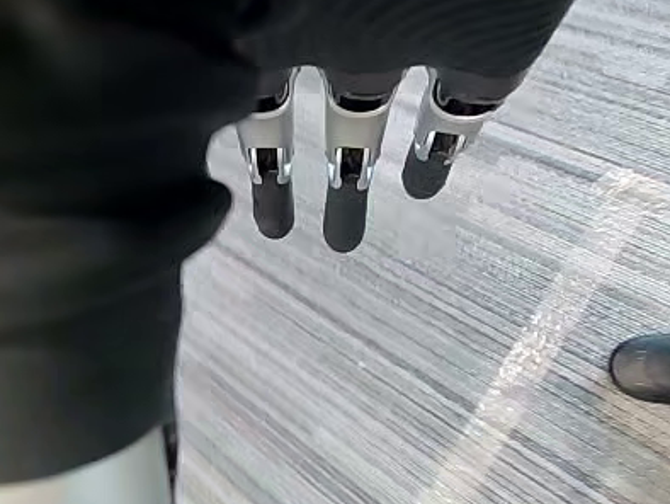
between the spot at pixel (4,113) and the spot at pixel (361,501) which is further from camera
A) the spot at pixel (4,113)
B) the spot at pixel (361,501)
B
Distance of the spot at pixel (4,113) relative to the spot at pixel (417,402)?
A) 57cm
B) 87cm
A
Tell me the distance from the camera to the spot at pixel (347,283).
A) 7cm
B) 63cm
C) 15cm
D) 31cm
B
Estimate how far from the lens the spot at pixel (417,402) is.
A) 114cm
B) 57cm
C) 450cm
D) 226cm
B
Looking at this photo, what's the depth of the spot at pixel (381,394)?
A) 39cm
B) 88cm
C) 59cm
C
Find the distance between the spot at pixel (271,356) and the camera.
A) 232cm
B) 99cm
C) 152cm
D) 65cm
D
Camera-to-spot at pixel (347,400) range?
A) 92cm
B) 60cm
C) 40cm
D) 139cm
B
